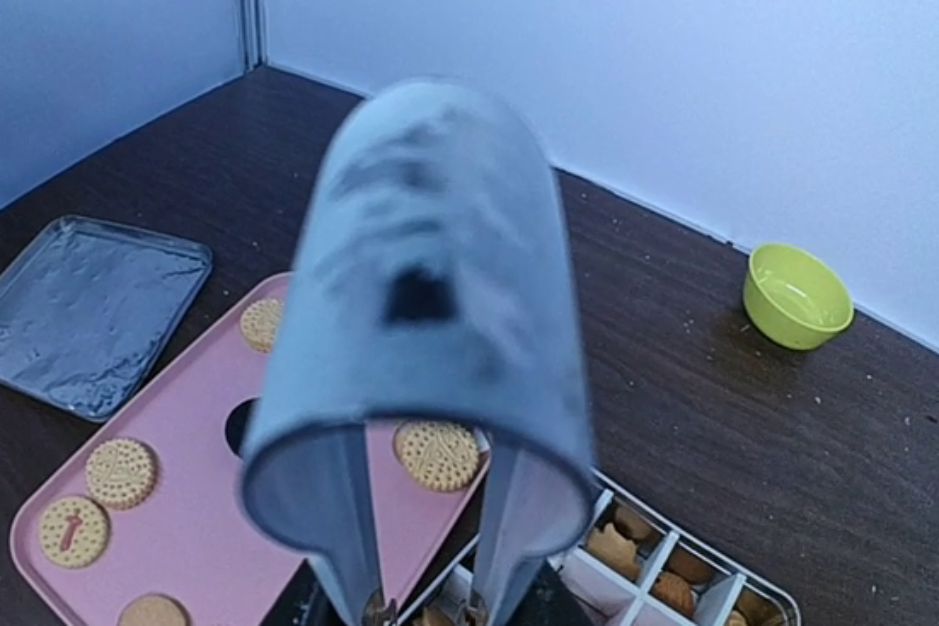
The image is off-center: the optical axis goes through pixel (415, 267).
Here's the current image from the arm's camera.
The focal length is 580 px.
Suppose the camera sits at the origin with axes x right, y down, z forward. Where, in inches, is the round tan cookie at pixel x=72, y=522?

(-8.2, 6.1, 11.2)

